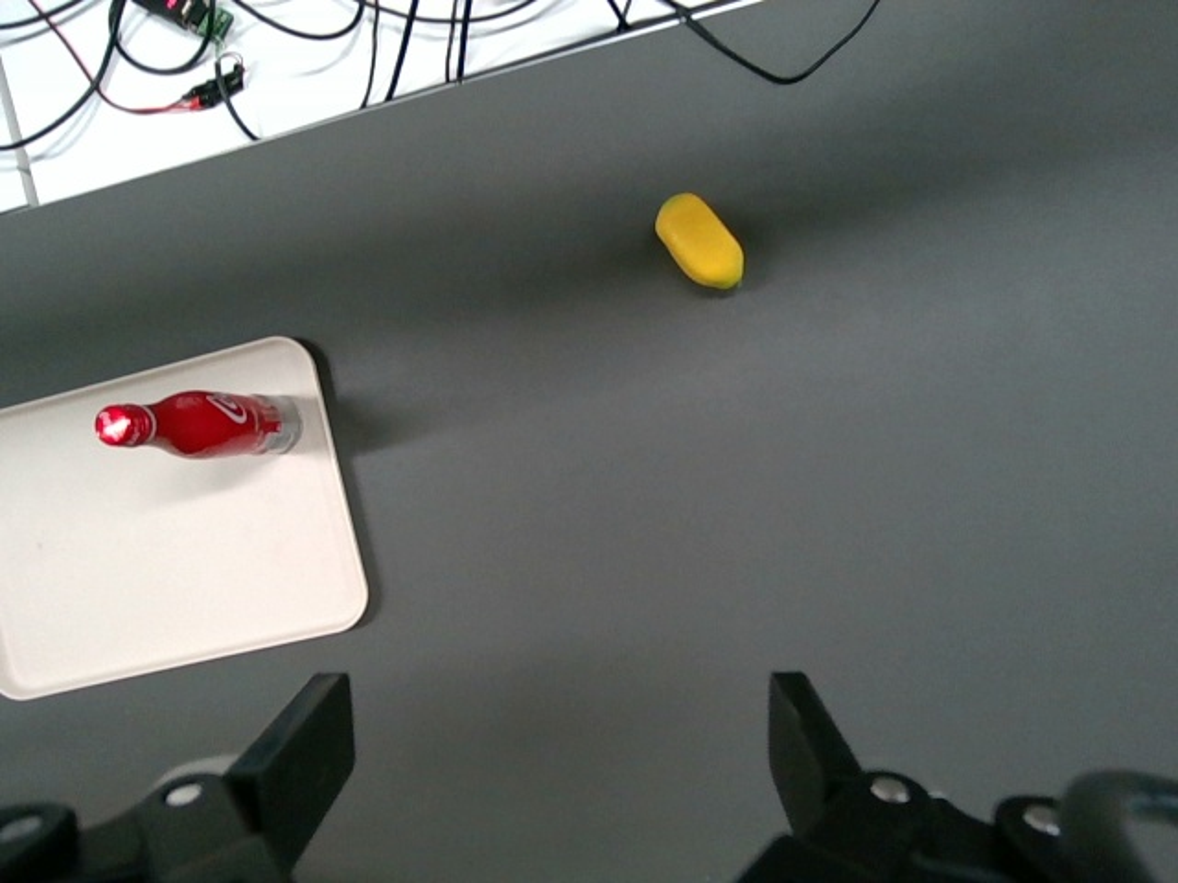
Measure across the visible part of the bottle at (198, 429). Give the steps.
Physical size ≈ 4.9 cm
Edges: (198, 390), (198, 457)
Size in pixels = 457 - 390 = 67 px
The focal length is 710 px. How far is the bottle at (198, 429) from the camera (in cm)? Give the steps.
Distance = focal length · physical size / size in pixels = 710 · 4.9 / 67 = 51.9 cm
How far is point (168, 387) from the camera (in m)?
0.640
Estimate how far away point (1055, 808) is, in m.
0.088
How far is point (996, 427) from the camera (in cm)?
57.5
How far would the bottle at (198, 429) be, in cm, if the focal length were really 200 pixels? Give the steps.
Distance = focal length · physical size / size in pixels = 200 · 4.9 / 67 = 14.6 cm
